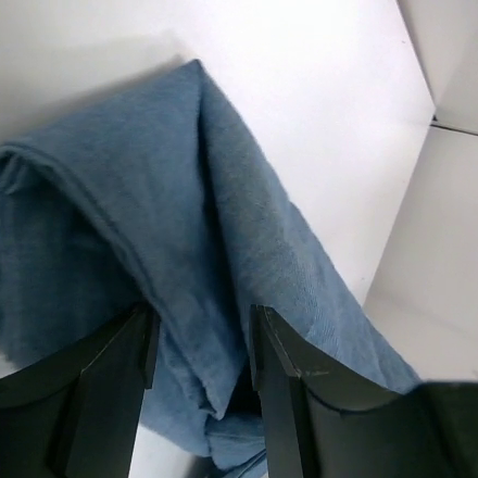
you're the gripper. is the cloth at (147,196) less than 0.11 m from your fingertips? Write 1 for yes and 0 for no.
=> 1
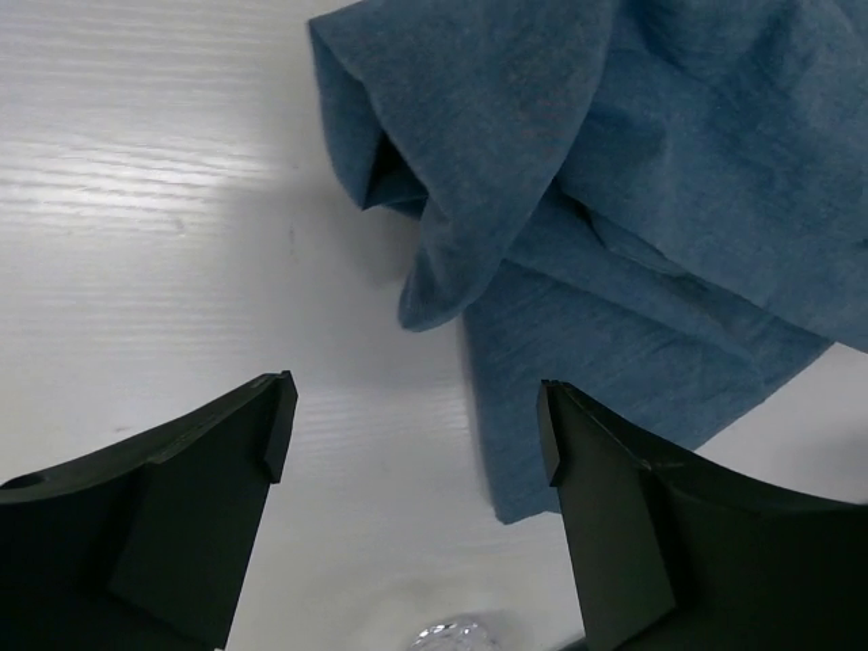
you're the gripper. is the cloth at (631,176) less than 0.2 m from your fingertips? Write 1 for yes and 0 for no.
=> 1
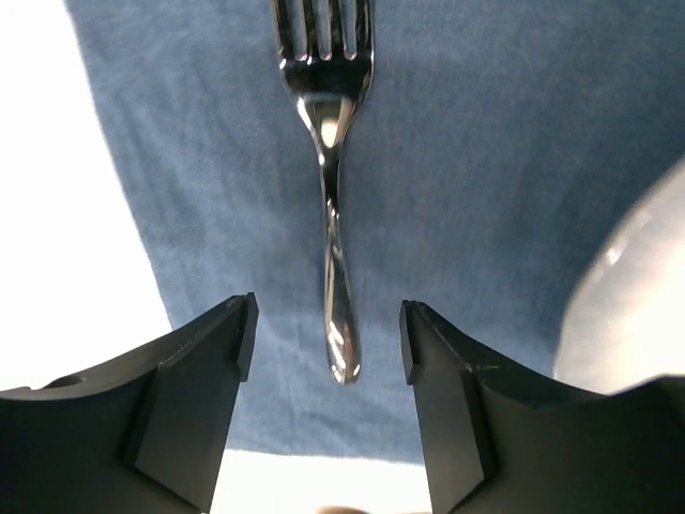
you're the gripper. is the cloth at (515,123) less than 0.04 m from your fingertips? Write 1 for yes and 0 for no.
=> 0
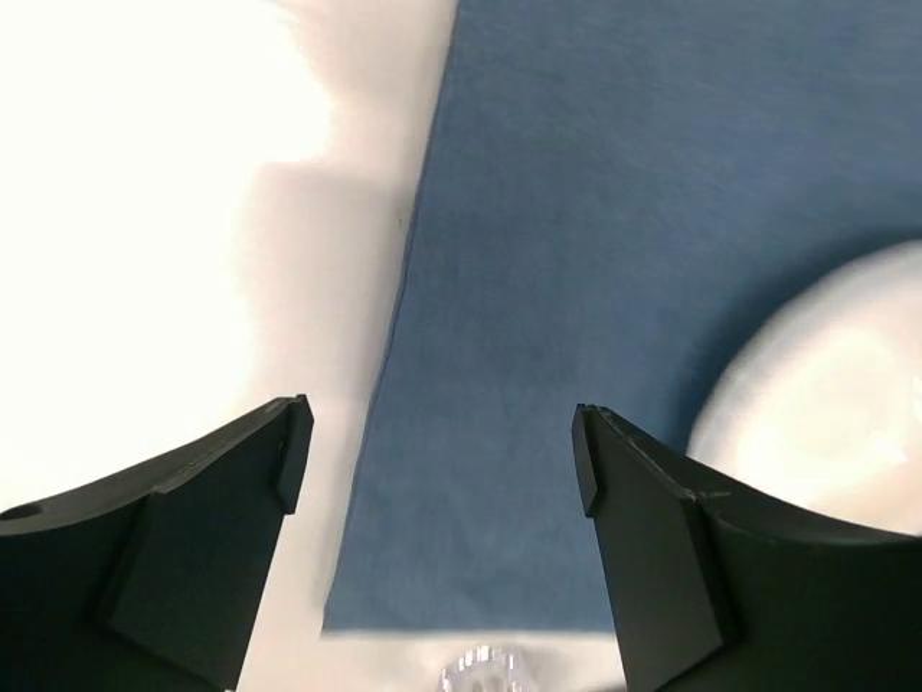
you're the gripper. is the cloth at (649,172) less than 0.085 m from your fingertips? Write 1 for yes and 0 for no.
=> 0
